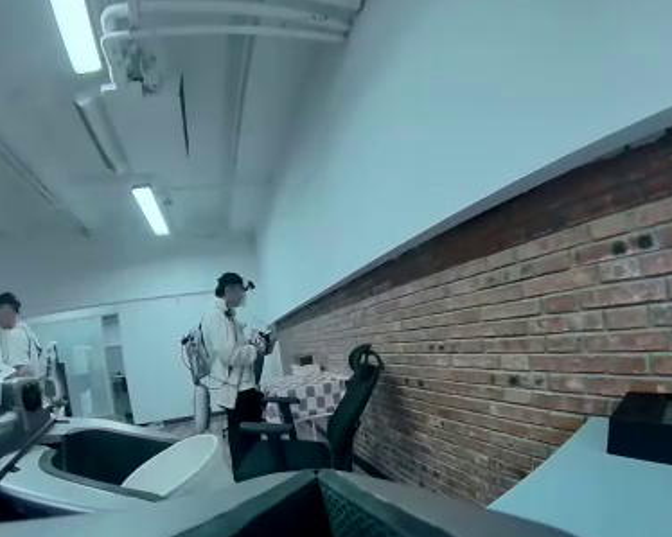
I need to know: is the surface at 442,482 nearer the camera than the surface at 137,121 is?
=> Yes.
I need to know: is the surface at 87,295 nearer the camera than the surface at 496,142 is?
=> No.
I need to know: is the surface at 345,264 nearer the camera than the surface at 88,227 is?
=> Yes.
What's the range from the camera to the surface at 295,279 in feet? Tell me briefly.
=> 8.8 feet, roughly.
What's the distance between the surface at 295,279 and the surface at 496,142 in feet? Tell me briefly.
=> Around 7.1 feet, point to point.
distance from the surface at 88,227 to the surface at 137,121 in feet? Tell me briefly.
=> Best guess: 10.3 feet.
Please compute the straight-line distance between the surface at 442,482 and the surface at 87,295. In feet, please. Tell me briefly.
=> 17.6 feet
